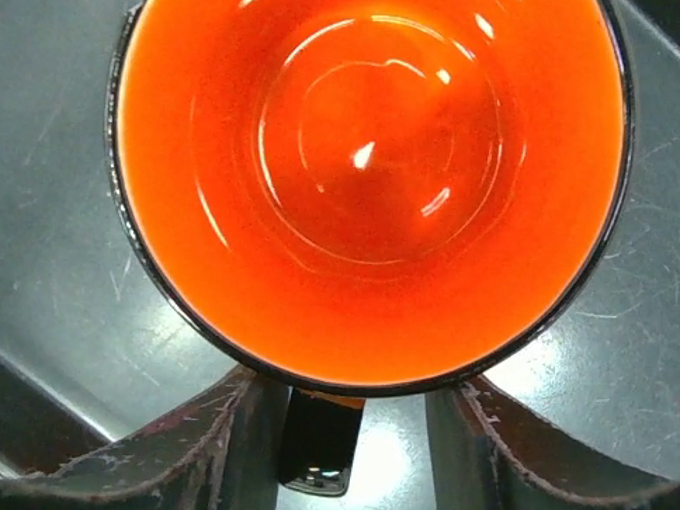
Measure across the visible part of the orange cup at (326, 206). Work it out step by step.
Real span ≈ 8.1 cm
Opposite edges: (121, 206), (618, 206)
Apparent span = 618 − 121 = 497 px
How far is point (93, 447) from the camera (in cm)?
19.9
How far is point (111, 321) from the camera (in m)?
0.194
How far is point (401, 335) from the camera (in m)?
0.109
